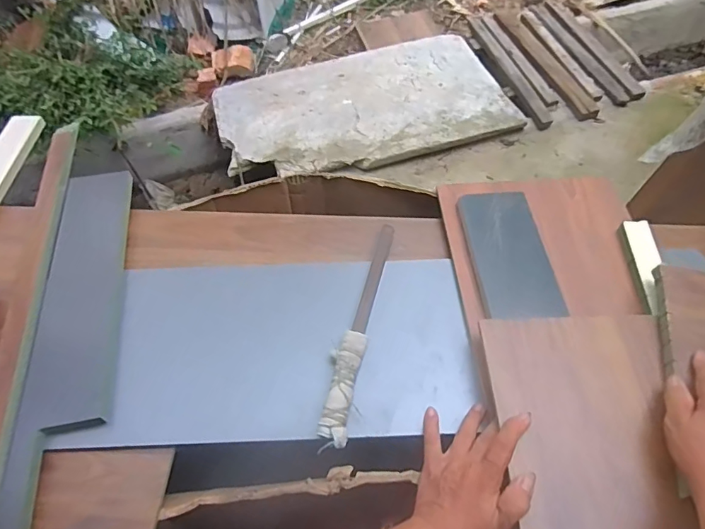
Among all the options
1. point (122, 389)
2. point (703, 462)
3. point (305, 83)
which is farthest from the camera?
point (305, 83)

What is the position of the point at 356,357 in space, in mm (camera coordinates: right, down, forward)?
(4, 108, 553)

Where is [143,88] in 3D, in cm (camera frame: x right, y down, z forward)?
(-81.0, -68.5, 184.6)

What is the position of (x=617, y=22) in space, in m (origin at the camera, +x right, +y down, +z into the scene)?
(1.144, -1.045, 2.053)

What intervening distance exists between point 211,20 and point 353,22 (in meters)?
0.603

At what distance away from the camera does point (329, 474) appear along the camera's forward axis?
0.498 meters

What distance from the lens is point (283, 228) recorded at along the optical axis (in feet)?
2.379

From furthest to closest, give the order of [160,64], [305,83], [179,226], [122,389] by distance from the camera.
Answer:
1. [160,64]
2. [305,83]
3. [179,226]
4. [122,389]

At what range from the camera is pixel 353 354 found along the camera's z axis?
0.552m

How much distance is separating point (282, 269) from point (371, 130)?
1.032m

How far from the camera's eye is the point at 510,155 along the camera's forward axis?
1.578 m

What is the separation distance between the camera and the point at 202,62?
1.920m

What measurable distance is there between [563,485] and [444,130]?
133.7 cm

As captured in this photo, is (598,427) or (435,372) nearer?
(598,427)

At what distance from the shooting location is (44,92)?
1.579 m

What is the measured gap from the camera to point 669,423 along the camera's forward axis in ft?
1.468

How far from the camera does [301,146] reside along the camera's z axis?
1576mm

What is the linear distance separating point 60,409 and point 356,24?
6.590 feet

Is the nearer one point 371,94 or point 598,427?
point 598,427

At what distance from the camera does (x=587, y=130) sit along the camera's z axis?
1.614m

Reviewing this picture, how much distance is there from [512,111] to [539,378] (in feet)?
4.481

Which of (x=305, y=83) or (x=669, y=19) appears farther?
(x=669, y=19)

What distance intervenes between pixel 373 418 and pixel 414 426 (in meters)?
0.046
